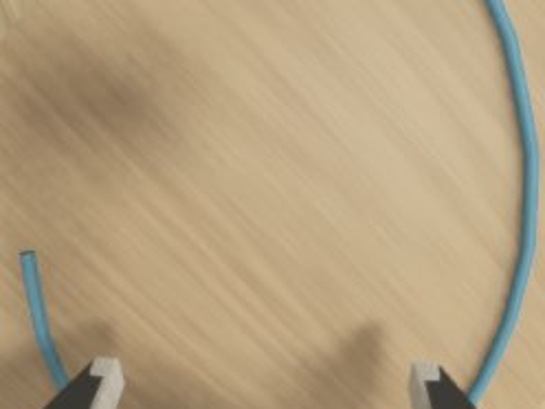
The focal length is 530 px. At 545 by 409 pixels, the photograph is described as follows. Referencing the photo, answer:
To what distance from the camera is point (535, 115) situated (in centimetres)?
19.5

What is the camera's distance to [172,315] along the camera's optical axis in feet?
0.69

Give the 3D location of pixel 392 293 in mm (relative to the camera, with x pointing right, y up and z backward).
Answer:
(49, -36, -209)

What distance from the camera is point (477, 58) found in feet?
0.63

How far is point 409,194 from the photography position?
7.92 inches

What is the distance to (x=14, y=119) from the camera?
0.640 feet

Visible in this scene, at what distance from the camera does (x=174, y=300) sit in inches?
8.24

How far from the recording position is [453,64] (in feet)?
0.63

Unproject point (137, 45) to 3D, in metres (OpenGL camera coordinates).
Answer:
(-0.051, 0.061, -0.190)

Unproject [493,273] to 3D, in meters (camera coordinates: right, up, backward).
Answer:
(0.092, -0.028, -0.207)

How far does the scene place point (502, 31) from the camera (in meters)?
0.18

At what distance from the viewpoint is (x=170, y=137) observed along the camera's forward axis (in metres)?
0.20
